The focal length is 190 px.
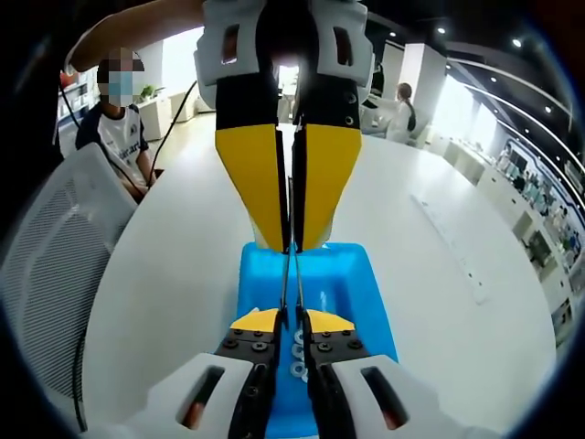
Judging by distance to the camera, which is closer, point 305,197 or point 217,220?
point 305,197

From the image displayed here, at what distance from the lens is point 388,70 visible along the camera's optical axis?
2.624 meters

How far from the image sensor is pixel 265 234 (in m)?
0.069

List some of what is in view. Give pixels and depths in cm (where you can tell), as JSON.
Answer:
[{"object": "tweezers", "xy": [285, 283]}, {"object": "container", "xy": [354, 294], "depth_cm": 18.7}]

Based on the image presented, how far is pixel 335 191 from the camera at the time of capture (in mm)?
66

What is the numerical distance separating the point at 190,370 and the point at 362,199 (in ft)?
1.175

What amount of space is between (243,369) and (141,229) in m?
0.288

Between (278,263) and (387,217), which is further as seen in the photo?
(387,217)

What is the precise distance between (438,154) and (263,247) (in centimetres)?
316.9

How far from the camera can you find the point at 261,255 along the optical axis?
179mm

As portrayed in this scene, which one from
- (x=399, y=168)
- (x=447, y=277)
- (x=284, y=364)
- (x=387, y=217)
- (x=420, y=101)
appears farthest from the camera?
(x=420, y=101)

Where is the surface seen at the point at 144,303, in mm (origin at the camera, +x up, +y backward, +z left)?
(-90, -156, 170)

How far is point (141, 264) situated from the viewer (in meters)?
0.189

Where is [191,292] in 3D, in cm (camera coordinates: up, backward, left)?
(-7.6, -18.1, 11.4)

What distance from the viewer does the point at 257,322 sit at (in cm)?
8.6

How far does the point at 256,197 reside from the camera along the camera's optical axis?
0.063 m

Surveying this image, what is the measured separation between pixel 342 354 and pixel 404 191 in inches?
17.20

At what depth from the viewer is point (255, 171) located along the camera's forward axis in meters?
0.061
